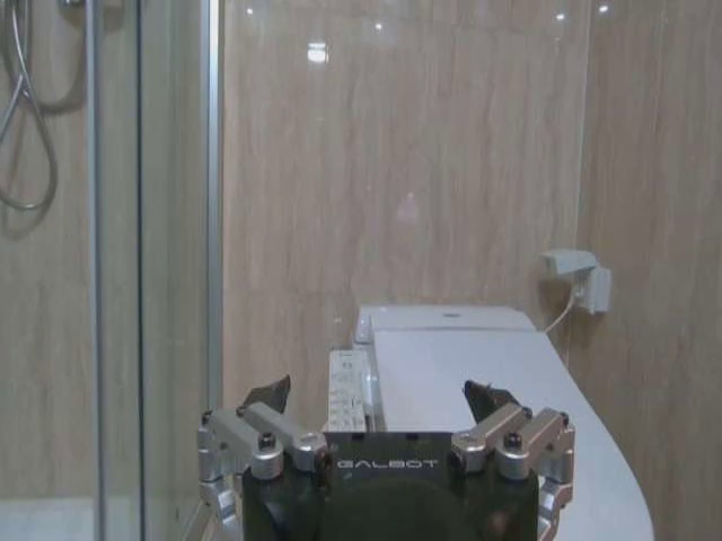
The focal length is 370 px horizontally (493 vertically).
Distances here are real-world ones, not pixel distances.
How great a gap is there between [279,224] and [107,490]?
59.5cm

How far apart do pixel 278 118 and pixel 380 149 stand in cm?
29.4

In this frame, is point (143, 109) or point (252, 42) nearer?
point (143, 109)

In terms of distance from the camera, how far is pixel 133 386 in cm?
69.1

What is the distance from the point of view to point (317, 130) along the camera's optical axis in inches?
40.39

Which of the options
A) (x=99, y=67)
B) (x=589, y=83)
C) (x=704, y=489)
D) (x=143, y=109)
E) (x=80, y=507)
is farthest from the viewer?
(x=589, y=83)

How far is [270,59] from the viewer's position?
3.302 ft

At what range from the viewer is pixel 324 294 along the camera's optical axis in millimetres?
1052

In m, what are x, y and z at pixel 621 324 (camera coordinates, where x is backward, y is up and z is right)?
(-0.942, -0.097, 0.677)

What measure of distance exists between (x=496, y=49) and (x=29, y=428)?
1.526 meters

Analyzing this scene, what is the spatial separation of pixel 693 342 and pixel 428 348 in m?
0.568

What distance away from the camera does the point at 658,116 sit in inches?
34.07

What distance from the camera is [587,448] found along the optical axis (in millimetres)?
561

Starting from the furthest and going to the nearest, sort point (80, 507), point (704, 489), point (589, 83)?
1. point (589, 83)
2. point (80, 507)
3. point (704, 489)

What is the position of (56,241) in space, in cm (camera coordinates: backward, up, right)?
(-97.6, 6.6, -81.8)

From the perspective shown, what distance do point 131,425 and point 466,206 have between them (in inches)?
36.11

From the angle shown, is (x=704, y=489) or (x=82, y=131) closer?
(x=704, y=489)

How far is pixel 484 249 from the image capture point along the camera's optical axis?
1088 mm

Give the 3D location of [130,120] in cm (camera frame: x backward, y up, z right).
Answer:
(-58.7, 18.7, -37.4)

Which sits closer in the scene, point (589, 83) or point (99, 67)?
point (99, 67)

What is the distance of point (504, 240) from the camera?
1091 mm

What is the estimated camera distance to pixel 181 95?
843mm

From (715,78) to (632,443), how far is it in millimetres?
637
